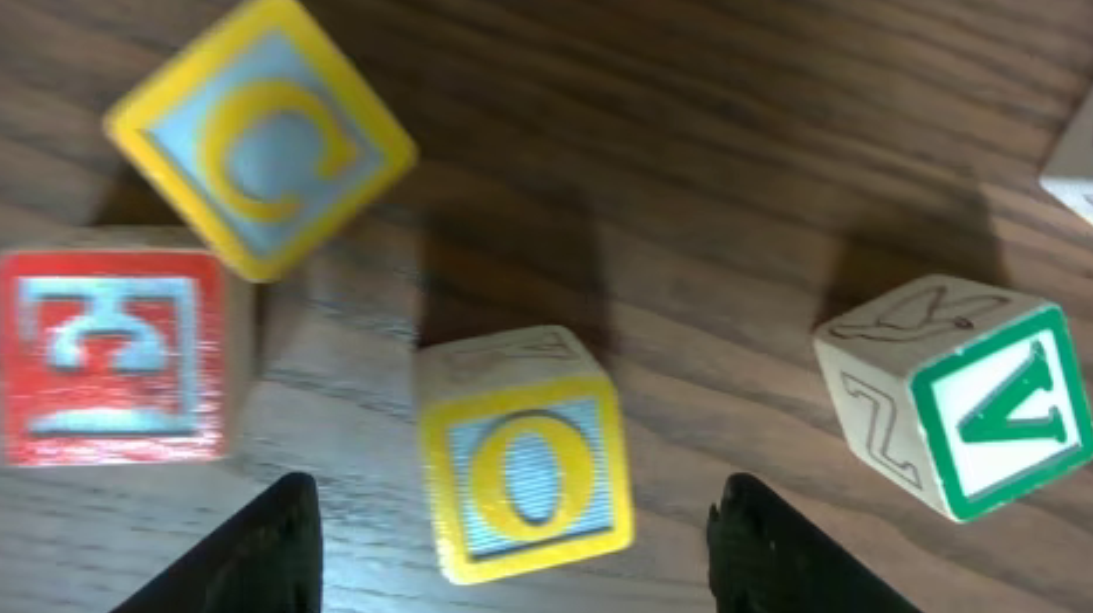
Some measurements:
Can I get the width of the yellow-faced cube at pixel (258, 132), in m?
Answer: 0.030 m
Guess how far the yellow-faced cube at pixel (258, 132) is from the lens. I need it in m.
Answer: 0.101 m
